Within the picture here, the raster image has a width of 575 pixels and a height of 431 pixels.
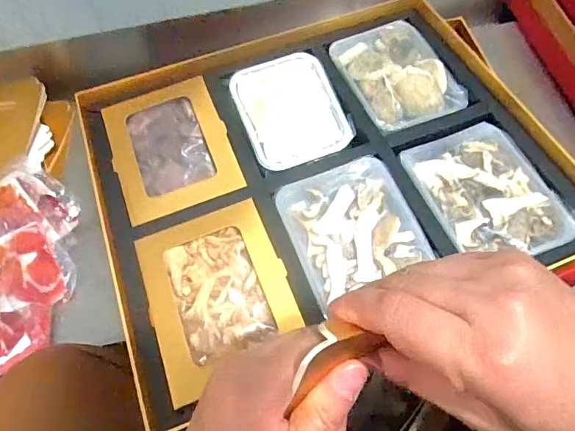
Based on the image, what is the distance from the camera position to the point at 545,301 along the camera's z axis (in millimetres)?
186

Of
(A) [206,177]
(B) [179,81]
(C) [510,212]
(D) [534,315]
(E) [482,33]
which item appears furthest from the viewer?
(E) [482,33]

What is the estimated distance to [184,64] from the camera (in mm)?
570

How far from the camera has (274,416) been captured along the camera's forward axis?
0.665 feet

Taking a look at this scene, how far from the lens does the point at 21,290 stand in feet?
1.863

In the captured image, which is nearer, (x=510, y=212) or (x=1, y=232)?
(x=510, y=212)

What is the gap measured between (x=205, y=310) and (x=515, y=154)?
1.222ft

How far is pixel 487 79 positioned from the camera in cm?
54.3

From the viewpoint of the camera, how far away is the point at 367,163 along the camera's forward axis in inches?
19.04

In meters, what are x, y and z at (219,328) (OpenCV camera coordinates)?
(-0.063, 0.104, 0.418)

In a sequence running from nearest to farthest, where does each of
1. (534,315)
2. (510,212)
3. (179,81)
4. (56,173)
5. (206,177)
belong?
(534,315), (510,212), (206,177), (179,81), (56,173)

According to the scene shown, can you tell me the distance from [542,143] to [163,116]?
1.422 ft

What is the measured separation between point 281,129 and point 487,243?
0.262 metres

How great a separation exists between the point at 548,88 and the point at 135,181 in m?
0.653

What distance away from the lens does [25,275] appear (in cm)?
57.4

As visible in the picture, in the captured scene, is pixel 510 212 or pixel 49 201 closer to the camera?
pixel 510 212

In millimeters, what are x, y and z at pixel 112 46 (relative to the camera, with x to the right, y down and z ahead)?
(-321, -309, 828)

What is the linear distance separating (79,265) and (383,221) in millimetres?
396

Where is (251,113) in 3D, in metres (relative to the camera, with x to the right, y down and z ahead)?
(-0.044, -0.124, 0.550)

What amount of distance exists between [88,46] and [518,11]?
29.55 inches

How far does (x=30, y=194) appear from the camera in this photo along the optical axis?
603 mm

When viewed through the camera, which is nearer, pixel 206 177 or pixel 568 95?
pixel 206 177

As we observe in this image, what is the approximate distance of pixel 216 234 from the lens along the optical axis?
474 millimetres
